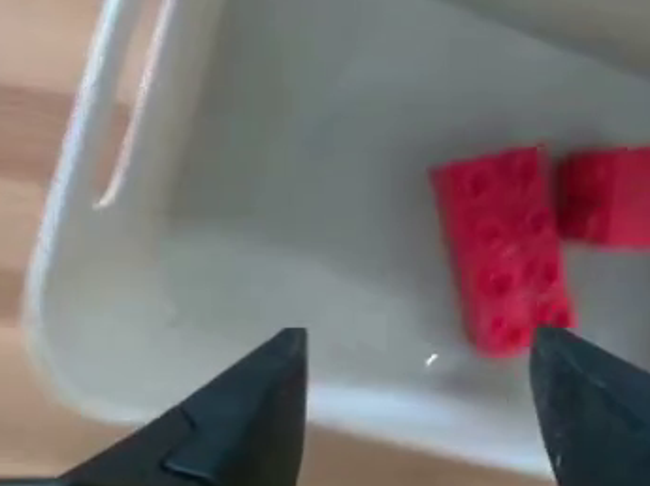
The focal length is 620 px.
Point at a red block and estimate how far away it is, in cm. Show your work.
Position in the image: (613, 185)
Opposite edges: (612, 149), (612, 247)
Size in pixels = 247 − 149 = 98 px
Physical size ≈ 3.1 cm
Distance from the camera = focal length × physical size / size in pixels = 620 × 3.1 / 98 = 19.6 cm
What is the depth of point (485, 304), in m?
0.20
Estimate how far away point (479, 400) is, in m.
0.22
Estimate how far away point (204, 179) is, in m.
0.20
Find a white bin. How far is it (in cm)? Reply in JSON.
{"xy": [375, 27], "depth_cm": 20.5}
